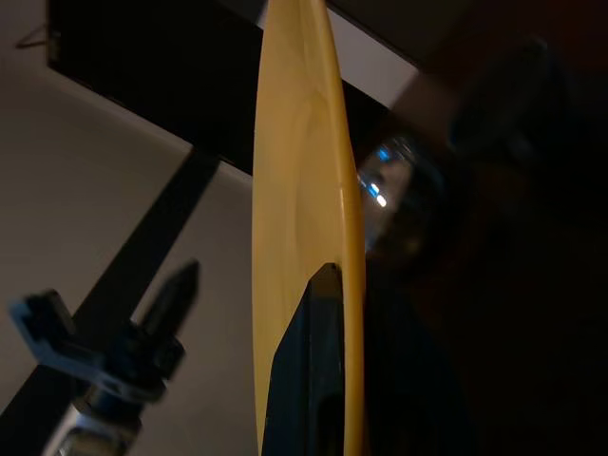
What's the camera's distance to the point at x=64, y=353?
11.2 in
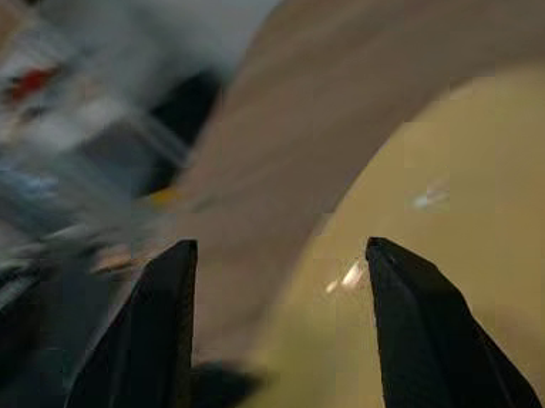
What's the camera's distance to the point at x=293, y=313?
9.0 in
